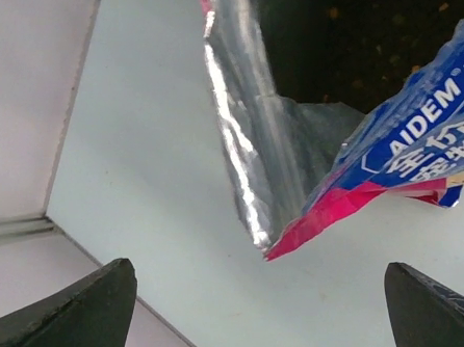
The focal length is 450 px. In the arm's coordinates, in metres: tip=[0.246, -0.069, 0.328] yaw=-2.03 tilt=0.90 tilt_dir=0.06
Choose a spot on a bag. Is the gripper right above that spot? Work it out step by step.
Bag: pixel (341, 21)
Where the gripper would land: (436, 197)
Error right in the image ~ -0.091 m
Error up in the image ~ 0.167 m
Image right, in the arm's axes = (cos(yaw), sin(yaw)) = (cos(-2.03), sin(-2.03)) = (-0.443, -0.896)
Image up, in the arm's axes = (-sin(yaw), cos(yaw)) = (0.896, -0.443)
Move = error right * image right + error up * image up = -0.091 * (-0.443, -0.896) + 0.167 * (0.896, -0.443) = (0.190, 0.008) m
New position = tip + move = (0.246, -0.069) + (0.190, 0.008) = (0.436, -0.061) m
Length of the move = sqrt(0.190**2 + 0.008**2) = 0.190 m
Lined up (within 0.02 m)? 0.190 >= 0.02, so no
